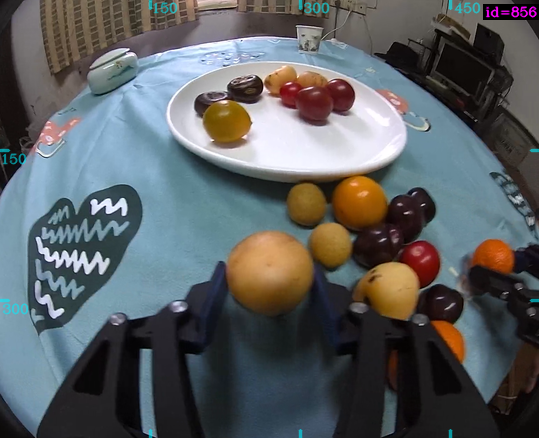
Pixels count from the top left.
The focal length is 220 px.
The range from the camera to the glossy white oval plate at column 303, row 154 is 7.1 in.
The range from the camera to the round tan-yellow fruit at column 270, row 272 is 3.8 in.
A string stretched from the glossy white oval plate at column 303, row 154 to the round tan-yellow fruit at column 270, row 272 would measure 4.8 in.
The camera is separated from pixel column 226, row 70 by 9.6 in.
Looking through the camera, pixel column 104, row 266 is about 4.6 in away.
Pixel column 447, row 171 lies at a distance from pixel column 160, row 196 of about 12.2 in.
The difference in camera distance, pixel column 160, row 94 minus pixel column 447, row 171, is 3.1 in.
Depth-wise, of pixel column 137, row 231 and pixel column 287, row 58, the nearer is pixel column 137, row 231.
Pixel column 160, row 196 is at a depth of 6.1 in.
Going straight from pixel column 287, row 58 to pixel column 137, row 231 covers 18.2 in.
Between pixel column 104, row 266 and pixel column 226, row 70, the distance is 10.9 in.
